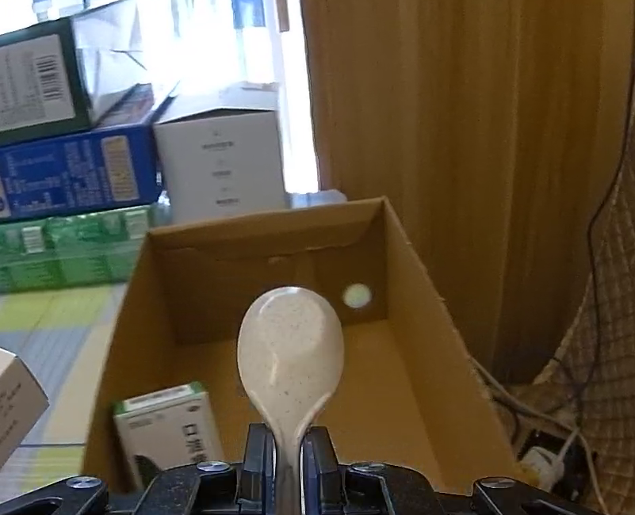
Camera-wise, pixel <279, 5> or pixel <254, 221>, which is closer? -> Pixel <254, 221>
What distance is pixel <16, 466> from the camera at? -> 17.1 inches
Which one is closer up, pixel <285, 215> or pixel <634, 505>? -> Pixel <285, 215>
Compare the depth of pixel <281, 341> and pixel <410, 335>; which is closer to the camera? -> Pixel <281, 341>
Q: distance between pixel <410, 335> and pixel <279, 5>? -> 31.0 inches
